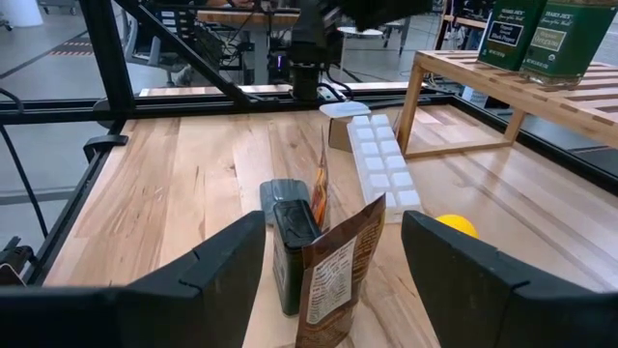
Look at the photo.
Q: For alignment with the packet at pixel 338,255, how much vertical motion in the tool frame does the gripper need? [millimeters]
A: 61 millimetres down in the wrist view.
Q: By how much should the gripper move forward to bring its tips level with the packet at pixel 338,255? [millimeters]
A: Around 69 millimetres to go.
